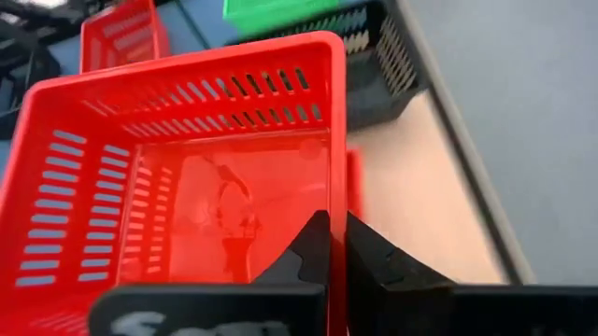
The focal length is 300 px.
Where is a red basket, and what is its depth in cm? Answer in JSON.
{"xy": [123, 33], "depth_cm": 46.2}
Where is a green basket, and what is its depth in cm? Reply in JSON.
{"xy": [256, 15], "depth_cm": 36.3}
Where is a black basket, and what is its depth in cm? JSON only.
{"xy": [385, 70], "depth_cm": 28.3}
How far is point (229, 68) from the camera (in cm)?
12.7
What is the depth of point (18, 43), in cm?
45.7
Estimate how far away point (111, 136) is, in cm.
17.7
